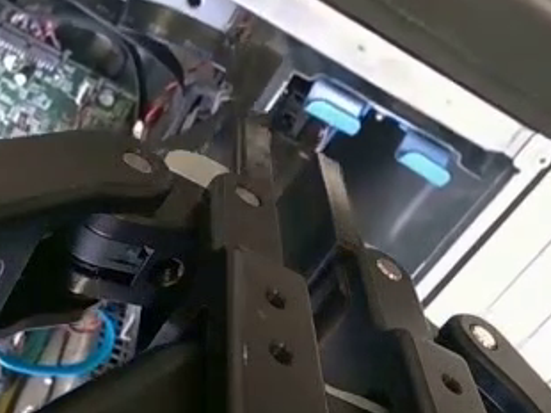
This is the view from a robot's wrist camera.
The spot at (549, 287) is 0.0 centimetres above the work surface.
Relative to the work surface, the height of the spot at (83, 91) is 2.2 centimetres.
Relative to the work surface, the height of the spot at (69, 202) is 24.7 centimetres.
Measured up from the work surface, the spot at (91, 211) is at 24.4 centimetres.
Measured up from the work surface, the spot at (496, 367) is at 25.2 centimetres.
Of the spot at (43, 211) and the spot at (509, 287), the spot at (43, 211) is higher.
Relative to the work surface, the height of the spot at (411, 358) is 26.2 centimetres.
